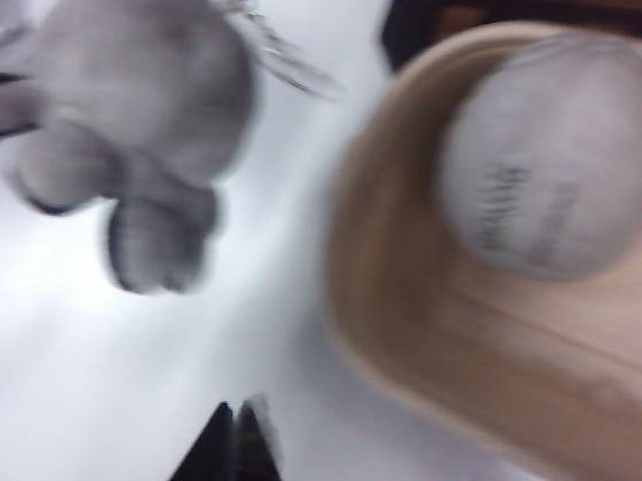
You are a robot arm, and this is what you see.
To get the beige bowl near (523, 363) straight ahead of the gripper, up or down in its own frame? Shift down.
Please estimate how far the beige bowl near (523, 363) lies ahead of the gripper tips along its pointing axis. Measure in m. It's 0.062 m.
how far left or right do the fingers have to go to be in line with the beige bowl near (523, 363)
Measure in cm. About 8.9 cm to the right.
